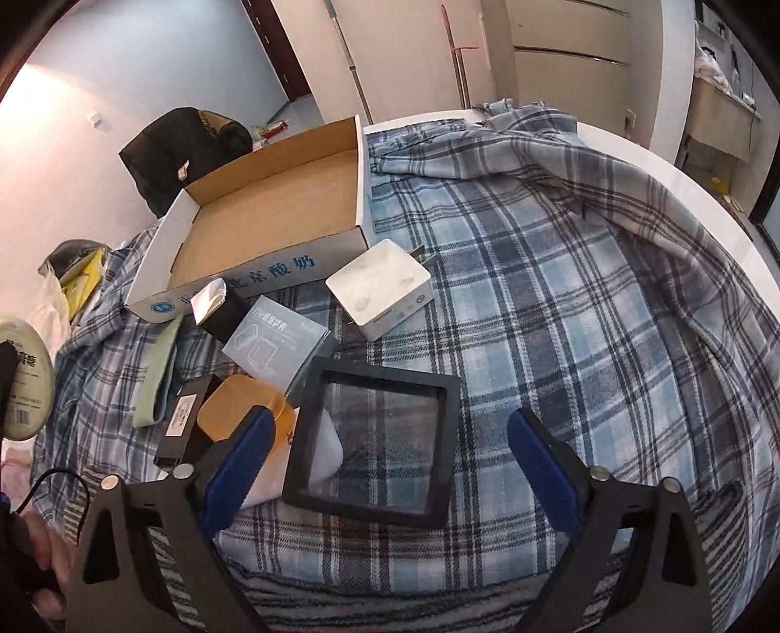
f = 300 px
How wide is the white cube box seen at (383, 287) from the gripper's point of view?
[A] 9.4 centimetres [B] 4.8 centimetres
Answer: B
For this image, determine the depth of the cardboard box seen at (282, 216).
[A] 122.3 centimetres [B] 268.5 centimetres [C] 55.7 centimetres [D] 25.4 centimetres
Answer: D
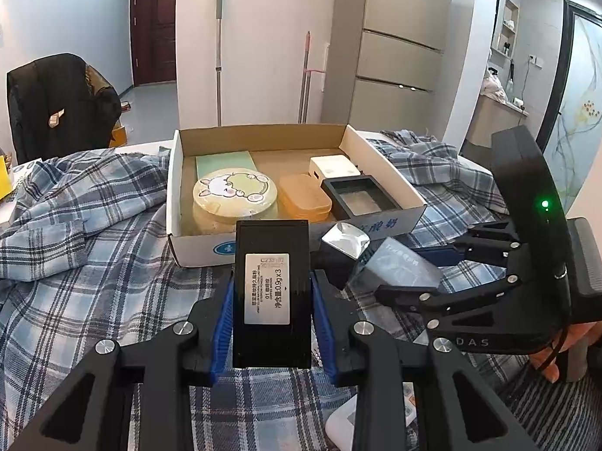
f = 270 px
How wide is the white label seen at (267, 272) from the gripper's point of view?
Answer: 1.8 centimetres
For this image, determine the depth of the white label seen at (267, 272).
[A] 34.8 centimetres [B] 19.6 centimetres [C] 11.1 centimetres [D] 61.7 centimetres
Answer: C
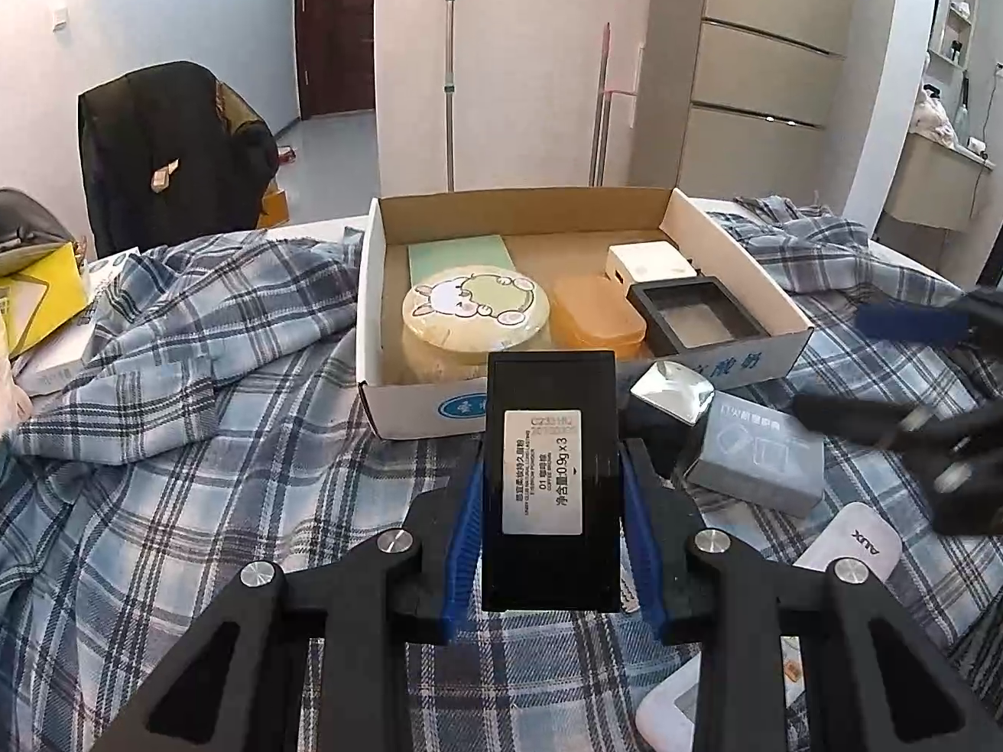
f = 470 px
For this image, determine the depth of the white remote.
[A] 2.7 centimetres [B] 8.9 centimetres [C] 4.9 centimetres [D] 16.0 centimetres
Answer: D
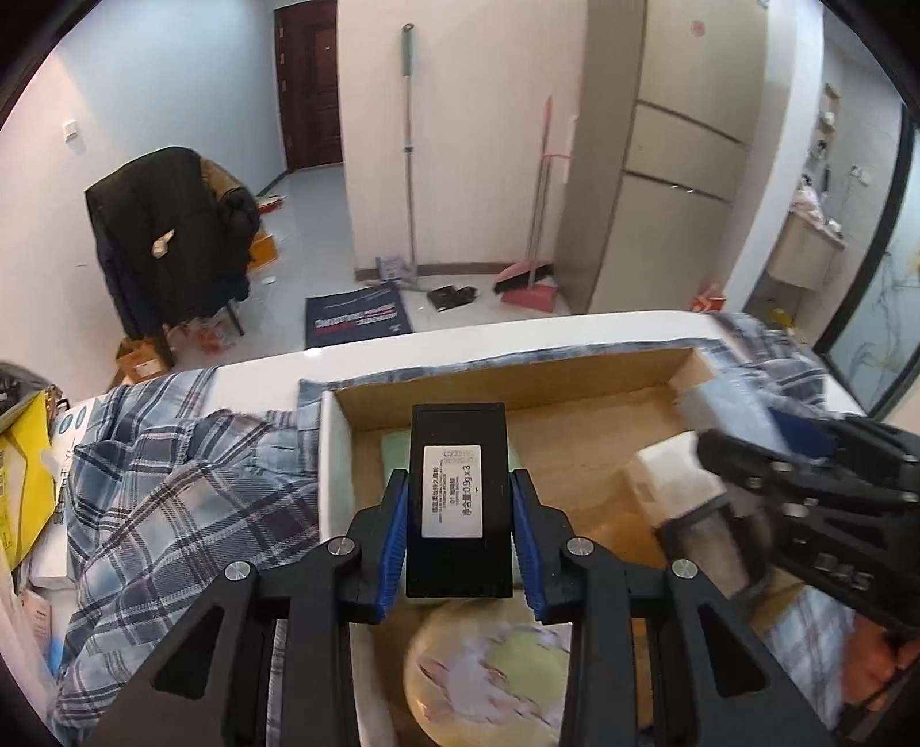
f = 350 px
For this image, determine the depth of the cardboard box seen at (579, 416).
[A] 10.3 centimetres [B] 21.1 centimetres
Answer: B
